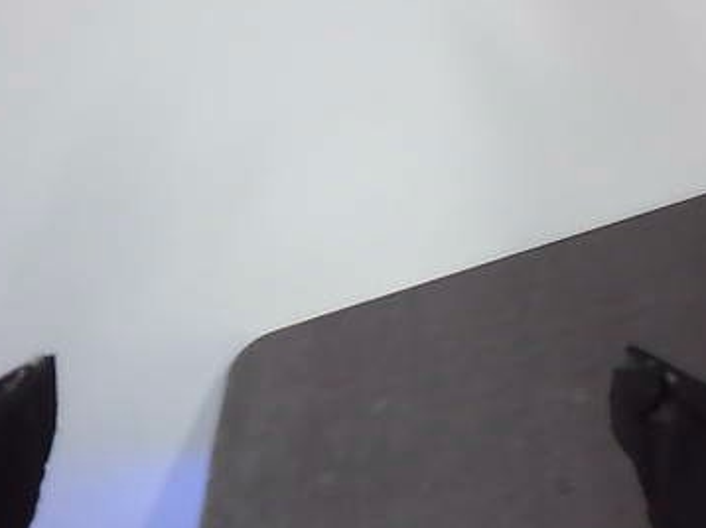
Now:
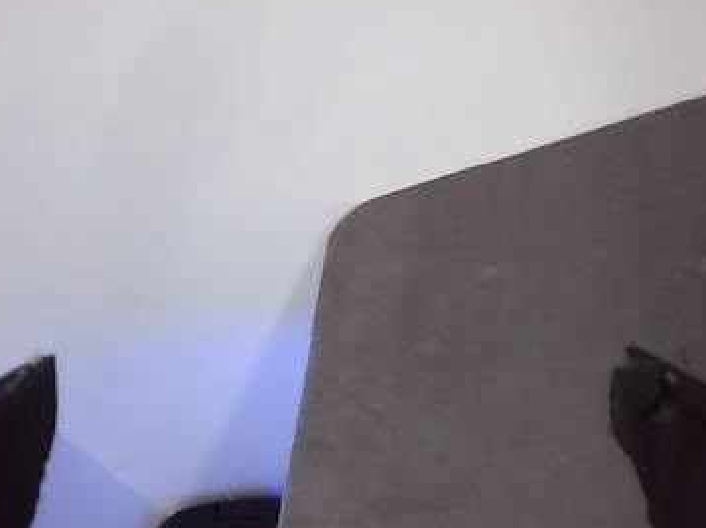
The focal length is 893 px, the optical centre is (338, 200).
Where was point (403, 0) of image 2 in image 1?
[296, 147]
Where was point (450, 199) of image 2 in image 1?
[344, 333]
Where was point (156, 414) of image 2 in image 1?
out of view
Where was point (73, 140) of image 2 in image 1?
out of view
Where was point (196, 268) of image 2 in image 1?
[90, 406]
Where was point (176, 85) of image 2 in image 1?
[75, 224]
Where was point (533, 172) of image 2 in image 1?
[421, 306]
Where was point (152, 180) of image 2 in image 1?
[48, 317]
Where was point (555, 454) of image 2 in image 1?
out of view
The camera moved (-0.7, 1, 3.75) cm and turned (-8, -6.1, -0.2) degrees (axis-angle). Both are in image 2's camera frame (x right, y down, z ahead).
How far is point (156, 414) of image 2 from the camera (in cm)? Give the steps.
Same point in image 1: out of view, so can't triangulate
Depth ≈ 131.3 cm
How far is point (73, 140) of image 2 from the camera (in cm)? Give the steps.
Same point in image 1: out of view, so can't triangulate
Depth ≈ 97.5 cm
